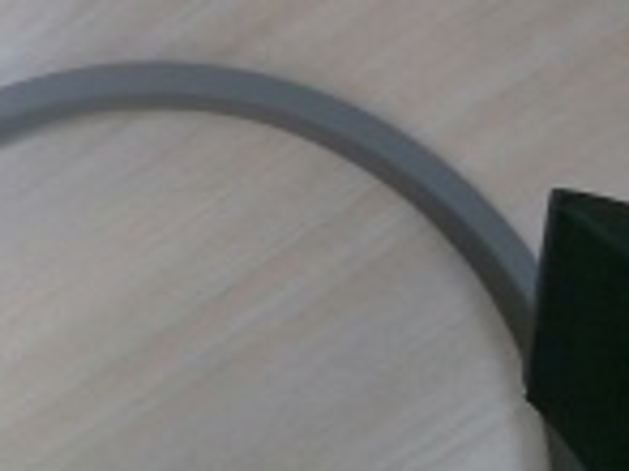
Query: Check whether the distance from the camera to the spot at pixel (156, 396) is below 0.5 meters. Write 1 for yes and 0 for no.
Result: 1
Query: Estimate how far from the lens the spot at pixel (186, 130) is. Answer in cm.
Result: 21.9 centimeters
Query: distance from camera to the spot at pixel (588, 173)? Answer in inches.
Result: 9.7 inches
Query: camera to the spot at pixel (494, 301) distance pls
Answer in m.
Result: 0.240 meters
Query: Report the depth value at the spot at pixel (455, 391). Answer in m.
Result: 0.237 meters
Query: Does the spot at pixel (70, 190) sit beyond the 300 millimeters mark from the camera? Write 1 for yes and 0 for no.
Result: 0
